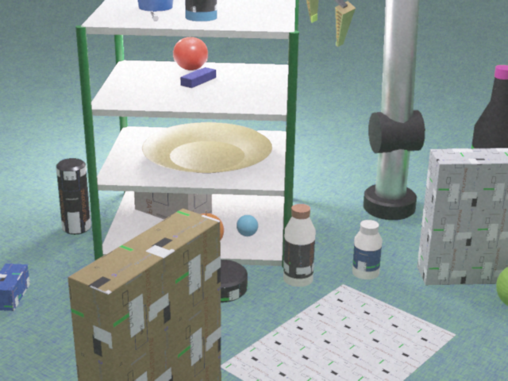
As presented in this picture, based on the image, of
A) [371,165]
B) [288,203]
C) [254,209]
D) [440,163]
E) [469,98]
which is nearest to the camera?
[440,163]

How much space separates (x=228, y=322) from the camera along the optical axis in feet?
4.185

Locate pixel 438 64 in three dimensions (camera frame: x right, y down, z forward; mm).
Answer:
(559, -381, 2513)

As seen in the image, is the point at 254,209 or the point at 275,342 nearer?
the point at 275,342

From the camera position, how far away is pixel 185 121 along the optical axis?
6.745ft

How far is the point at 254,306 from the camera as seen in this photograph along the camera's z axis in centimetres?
131.6

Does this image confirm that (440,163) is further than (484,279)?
No

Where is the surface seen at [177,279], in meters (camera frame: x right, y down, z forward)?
(-0.088, 0.103, 0.957)

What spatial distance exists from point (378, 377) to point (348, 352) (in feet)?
0.219

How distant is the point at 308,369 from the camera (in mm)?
1174

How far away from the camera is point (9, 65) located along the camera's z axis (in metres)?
2.453

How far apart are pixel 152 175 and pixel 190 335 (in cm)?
46.0

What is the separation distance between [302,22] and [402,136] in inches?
59.75

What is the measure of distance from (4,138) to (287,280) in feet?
2.933

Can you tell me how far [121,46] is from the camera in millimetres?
1545

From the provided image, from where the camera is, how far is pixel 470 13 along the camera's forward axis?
3.115 m

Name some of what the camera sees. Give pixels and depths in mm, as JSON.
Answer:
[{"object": "box", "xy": [13, 285], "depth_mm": 1292}, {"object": "bottle", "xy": [367, 251], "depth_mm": 1371}]

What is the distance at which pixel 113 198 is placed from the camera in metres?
1.662
